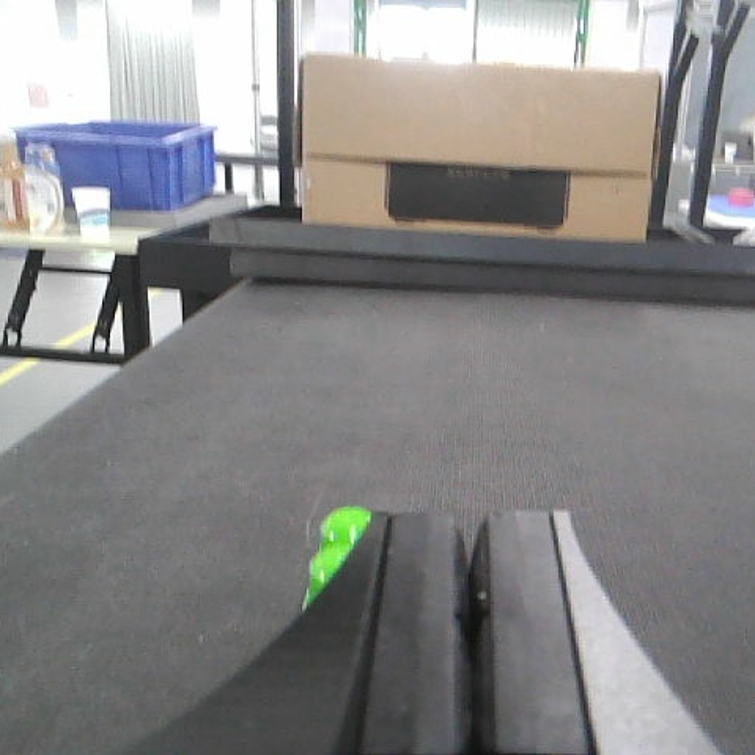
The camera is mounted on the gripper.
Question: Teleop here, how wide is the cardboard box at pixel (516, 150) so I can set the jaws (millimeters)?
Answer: Roughly 207 millimeters

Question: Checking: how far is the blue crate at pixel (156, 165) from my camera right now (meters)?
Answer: Roughly 1.498 meters

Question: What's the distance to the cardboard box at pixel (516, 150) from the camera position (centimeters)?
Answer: Roughly 97.7 centimeters

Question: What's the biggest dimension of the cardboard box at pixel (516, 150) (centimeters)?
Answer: Roughly 45.5 centimeters

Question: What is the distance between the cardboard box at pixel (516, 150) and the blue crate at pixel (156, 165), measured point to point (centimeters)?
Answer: Roughly 83.9 centimeters

